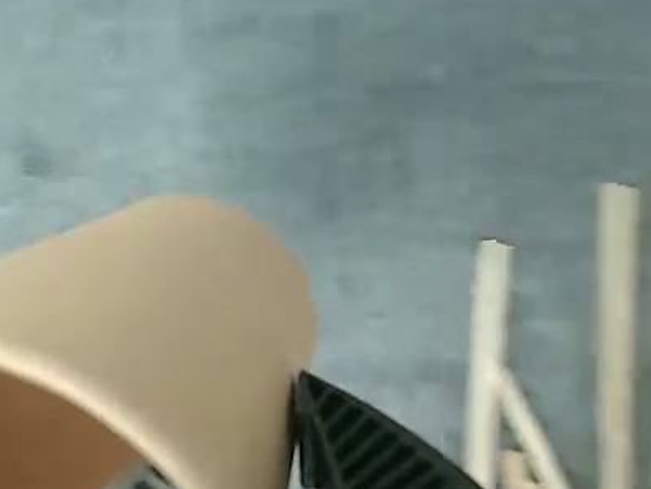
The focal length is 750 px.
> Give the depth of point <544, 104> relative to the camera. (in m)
0.242
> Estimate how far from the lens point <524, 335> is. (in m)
0.248
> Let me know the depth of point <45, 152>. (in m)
0.258
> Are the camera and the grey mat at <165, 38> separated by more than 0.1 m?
yes
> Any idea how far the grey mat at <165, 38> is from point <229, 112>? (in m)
0.031
